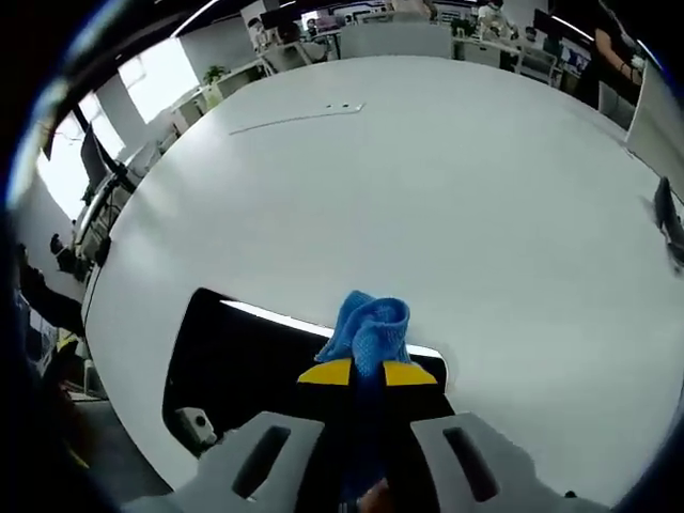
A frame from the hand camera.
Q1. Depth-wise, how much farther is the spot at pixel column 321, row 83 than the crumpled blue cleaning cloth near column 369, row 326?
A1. approximately 36 centimeters

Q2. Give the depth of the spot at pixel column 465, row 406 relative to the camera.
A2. approximately 11 centimeters

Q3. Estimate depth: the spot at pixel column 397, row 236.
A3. approximately 18 centimeters

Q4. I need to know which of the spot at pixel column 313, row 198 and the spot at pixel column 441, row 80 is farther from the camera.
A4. the spot at pixel column 441, row 80

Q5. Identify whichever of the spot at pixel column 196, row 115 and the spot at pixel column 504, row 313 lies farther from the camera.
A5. the spot at pixel column 196, row 115

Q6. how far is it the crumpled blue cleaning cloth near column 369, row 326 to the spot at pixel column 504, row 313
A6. approximately 10 centimeters

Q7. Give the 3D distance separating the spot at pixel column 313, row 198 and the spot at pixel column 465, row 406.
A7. approximately 22 centimeters

